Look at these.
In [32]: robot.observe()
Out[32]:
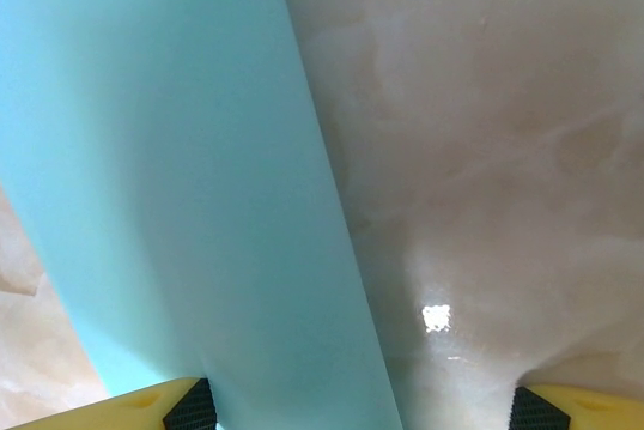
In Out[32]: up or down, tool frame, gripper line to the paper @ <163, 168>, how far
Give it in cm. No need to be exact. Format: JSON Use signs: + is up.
{"up_cm": 4}
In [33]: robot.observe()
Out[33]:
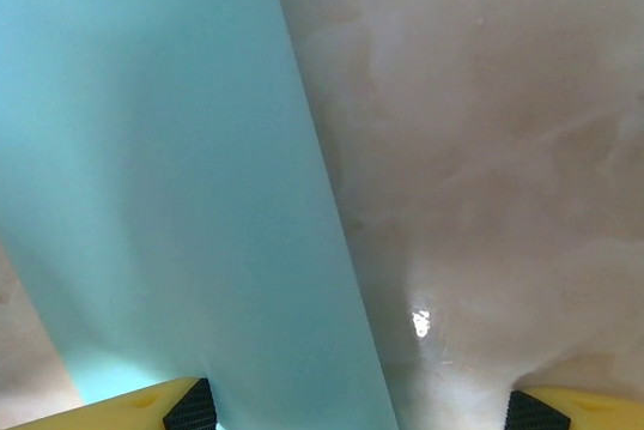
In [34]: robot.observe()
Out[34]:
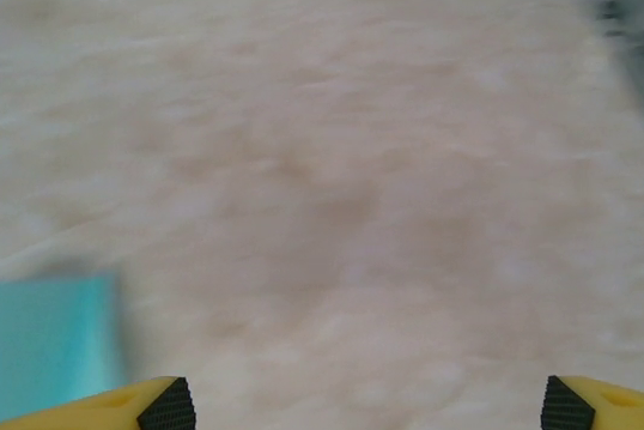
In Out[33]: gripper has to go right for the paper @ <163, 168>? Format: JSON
{"value": false}
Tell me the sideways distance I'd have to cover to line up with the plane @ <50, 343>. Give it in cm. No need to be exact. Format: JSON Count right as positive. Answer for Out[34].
{"right_cm": -19}
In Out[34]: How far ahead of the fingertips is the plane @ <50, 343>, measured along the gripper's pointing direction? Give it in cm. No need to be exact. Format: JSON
{"value_cm": 15}
